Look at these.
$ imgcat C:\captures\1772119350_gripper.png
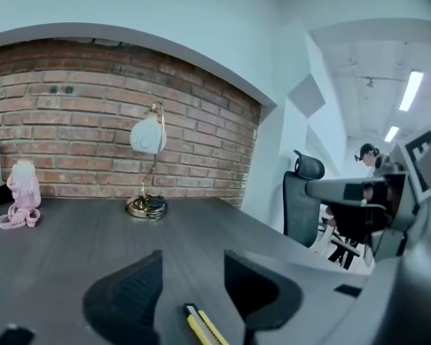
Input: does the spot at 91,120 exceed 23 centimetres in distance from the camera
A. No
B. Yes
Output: B
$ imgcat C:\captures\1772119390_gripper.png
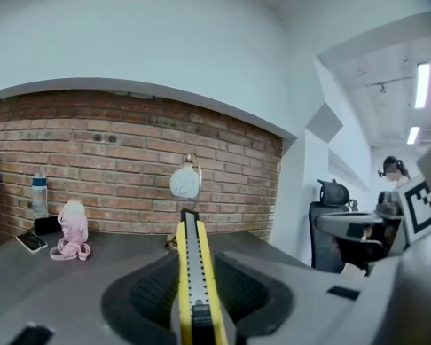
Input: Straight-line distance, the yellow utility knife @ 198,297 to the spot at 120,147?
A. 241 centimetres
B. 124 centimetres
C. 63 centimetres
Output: C
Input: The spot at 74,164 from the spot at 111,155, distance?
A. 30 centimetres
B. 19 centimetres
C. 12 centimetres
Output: B
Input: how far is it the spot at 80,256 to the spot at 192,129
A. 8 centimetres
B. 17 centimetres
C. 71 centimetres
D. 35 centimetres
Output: C
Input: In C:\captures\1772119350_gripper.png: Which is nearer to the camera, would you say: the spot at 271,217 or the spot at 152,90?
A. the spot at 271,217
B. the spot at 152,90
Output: B
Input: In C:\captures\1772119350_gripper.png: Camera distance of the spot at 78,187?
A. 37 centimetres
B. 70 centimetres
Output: A
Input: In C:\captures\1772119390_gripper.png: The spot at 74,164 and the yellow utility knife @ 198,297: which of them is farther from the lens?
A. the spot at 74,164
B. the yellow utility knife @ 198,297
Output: A
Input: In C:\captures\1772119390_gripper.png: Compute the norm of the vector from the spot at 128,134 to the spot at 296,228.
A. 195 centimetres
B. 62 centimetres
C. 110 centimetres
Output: C
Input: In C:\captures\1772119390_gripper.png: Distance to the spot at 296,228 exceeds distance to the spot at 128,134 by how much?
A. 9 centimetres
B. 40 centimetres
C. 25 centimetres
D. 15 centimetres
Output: C
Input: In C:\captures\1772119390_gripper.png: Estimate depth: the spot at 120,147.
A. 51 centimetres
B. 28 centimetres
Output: A
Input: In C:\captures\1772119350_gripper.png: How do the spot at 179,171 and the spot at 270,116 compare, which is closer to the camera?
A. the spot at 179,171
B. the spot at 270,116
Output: A
